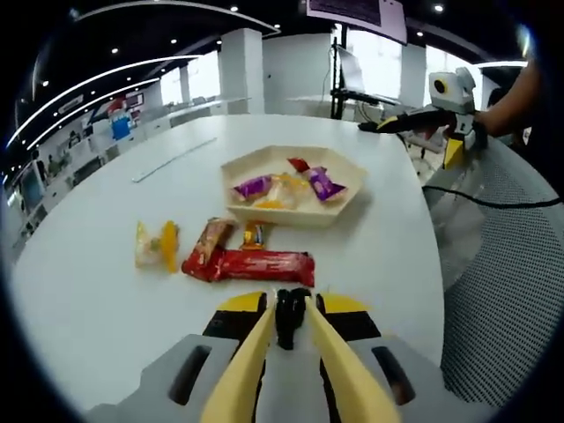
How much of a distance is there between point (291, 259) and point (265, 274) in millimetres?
26

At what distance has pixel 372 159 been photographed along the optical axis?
375mm

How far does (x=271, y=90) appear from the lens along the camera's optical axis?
420.9 centimetres

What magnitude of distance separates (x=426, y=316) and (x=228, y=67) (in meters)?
4.890

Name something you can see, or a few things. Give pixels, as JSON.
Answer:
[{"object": "grey mesh chair", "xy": [501, 300]}]

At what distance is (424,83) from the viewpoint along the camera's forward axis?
2.613 metres

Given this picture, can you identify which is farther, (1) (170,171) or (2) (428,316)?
(1) (170,171)

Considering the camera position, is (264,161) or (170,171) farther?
(170,171)

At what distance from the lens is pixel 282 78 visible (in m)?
3.923

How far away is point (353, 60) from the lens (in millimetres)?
739

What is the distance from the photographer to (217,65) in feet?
12.195

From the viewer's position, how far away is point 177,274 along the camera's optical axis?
0.158 m

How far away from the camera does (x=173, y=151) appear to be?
0.485 metres

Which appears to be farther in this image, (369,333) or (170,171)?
(170,171)

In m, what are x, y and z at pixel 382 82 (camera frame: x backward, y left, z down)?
(-3.118, -2.136, -3.028)

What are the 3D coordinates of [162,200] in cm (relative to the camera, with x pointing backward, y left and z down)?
(-26.6, 21.8, -2.2)

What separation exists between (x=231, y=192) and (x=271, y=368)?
0.684 ft

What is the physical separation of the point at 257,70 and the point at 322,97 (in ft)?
7.682
